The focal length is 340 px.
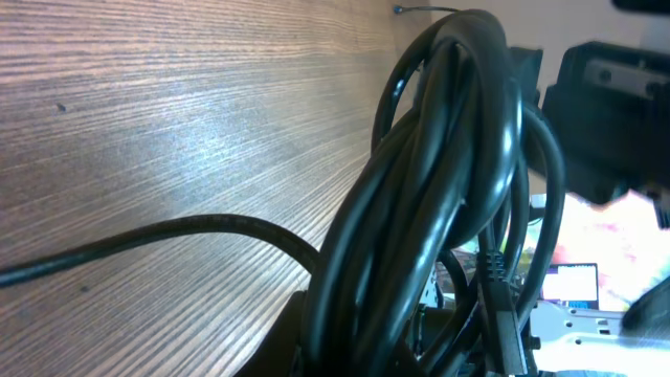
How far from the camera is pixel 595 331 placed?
340mm

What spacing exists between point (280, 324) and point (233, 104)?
0.647 ft

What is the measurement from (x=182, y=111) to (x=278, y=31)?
130mm

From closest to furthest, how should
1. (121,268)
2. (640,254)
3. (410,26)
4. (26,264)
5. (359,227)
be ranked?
(359,227) → (26,264) → (121,268) → (410,26) → (640,254)

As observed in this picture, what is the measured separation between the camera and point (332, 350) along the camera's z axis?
6.7cm

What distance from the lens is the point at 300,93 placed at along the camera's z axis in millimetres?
311

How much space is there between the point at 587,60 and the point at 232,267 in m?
0.230

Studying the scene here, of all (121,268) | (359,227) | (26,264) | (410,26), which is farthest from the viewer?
(410,26)

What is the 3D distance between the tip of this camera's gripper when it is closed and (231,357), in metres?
0.161

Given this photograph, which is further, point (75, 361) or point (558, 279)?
point (558, 279)

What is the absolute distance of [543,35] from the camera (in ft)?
2.281

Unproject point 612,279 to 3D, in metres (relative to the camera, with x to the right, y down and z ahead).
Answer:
(1.637, 0.527, 1.983)

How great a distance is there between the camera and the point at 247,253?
0.787ft

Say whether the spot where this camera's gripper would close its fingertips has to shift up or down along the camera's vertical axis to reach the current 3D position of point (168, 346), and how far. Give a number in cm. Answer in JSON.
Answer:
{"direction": "down", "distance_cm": 5.2}

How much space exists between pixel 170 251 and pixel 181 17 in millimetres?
141

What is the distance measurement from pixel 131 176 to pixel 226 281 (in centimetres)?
8.9

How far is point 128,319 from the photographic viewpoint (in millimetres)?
167

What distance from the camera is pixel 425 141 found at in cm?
6.8

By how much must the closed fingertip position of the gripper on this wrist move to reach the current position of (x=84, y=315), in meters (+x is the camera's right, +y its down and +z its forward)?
(-0.112, 0.023, 0.056)

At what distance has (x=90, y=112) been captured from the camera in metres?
0.159

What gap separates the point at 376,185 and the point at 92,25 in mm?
175

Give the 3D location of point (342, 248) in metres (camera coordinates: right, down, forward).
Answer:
(0.001, 0.012, 0.070)

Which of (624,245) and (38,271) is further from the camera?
(624,245)

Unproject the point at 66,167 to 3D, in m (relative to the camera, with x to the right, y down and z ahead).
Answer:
(-0.120, -0.010, 0.149)

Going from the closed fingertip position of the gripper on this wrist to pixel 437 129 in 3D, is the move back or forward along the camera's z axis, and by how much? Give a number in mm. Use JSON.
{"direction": "back", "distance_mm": 27}

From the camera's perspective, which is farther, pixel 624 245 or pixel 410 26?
pixel 624 245

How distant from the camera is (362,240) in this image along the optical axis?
70 millimetres
